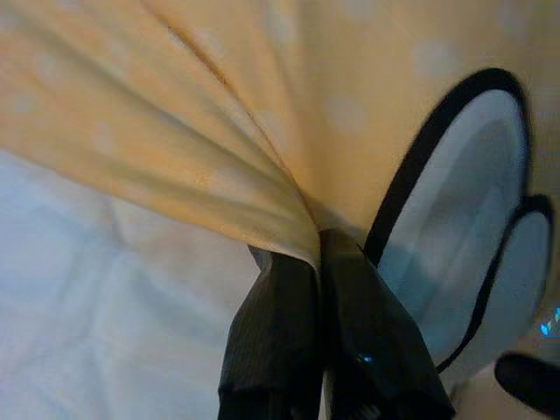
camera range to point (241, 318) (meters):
0.07
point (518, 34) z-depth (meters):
0.09
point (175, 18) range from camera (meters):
0.09
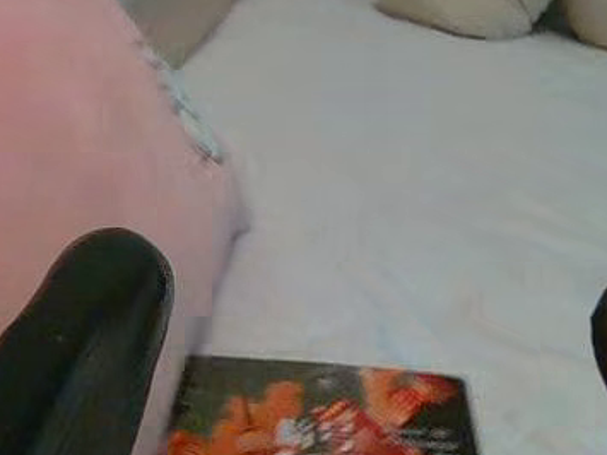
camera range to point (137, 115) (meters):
0.28
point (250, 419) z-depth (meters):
0.31
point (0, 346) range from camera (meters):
0.07
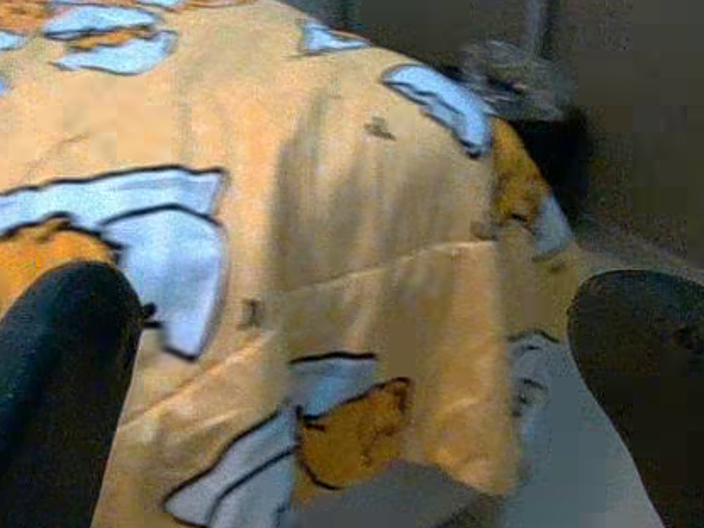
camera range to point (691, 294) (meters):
0.09
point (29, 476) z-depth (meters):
0.07
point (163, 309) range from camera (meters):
0.47
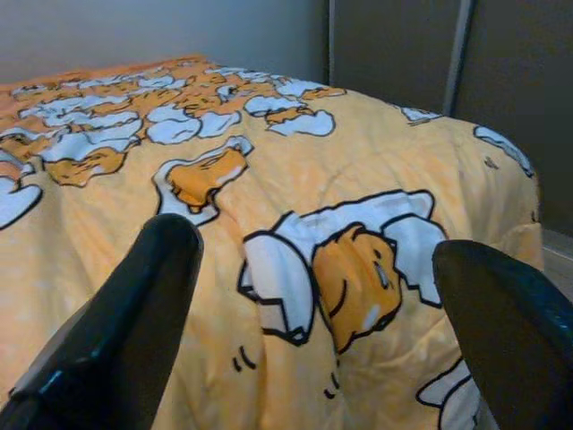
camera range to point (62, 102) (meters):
0.93
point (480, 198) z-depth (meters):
0.50
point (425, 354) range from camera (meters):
0.41
